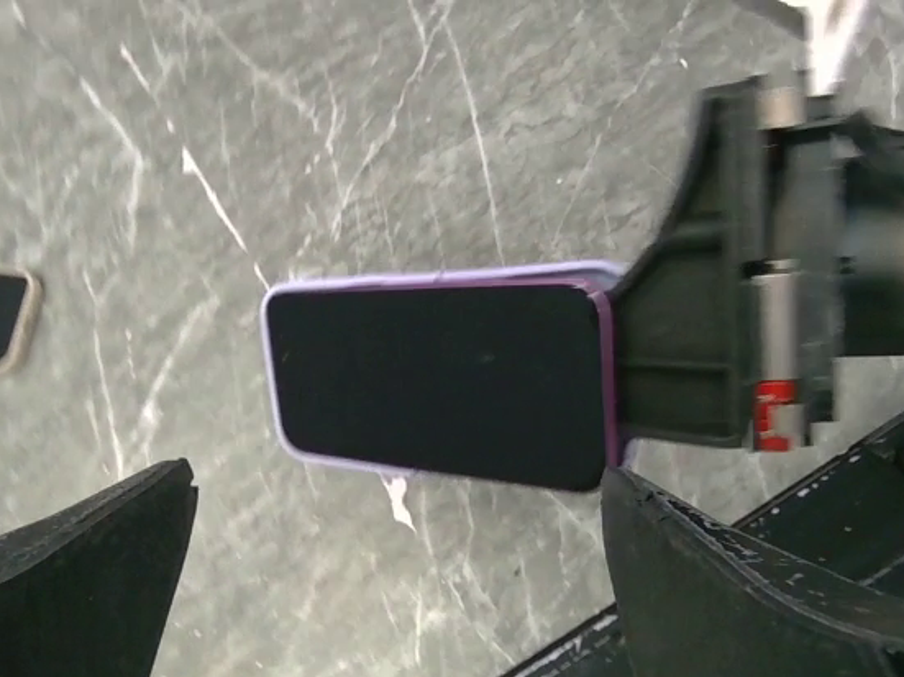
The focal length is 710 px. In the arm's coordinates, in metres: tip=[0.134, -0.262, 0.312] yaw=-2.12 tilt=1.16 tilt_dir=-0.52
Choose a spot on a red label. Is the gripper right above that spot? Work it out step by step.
Red label: pixel (776, 389)
Spot straight below the gripper: (444, 556)
Offset right in the image ≈ 0.098 m
Offset up in the image ≈ 0.031 m
Image right, in the arm's axes = (cos(yaw), sin(yaw)) = (cos(-2.12), sin(-2.12)) = (-0.522, -0.853)
Image up, in the arm's axes = (-sin(yaw), cos(yaw)) = (0.853, -0.522)
Move = offset right × image right + offset up × image up = 0.098 × (-0.522, -0.853) + 0.031 × (0.853, -0.522) = (-0.025, -0.100) m
New position = tip + move = (0.134, -0.262) + (-0.025, -0.100) = (0.109, -0.362) m
Distance to move = √((-0.025)² + (-0.100)²) = 0.103 m
Lined up (within 0.02 m)? 0.103 ≥ 0.02, so no
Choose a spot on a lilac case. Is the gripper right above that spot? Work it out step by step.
Lilac case: pixel (593, 274)
Spot straight below the gripper: (444, 556)
Offset right in the image ≈ 0.058 m
Offset up in the image ≈ 0.080 m
Image right, in the arm's axes = (cos(yaw), sin(yaw)) = (cos(-2.12), sin(-2.12)) = (-0.522, -0.853)
Image up, in the arm's axes = (-sin(yaw), cos(yaw)) = (0.853, -0.522)
Move = offset right × image right + offset up × image up = 0.058 × (-0.522, -0.853) + 0.080 × (0.853, -0.522) = (0.038, -0.091) m
New position = tip + move = (0.134, -0.262) + (0.038, -0.091) = (0.172, -0.353) m
Distance to move = √(0.038² + (-0.091)²) = 0.099 m
Lined up (within 0.02 m)? 0.099 ≥ 0.02, so no
